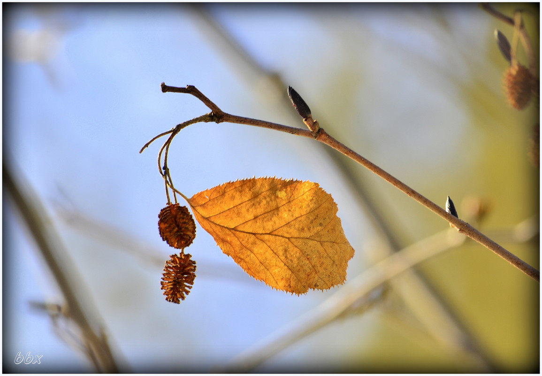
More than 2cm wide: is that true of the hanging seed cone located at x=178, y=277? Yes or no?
no
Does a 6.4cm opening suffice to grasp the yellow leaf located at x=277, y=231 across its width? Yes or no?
yes
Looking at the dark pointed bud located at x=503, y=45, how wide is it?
0.4cm
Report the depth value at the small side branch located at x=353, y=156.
15.6cm
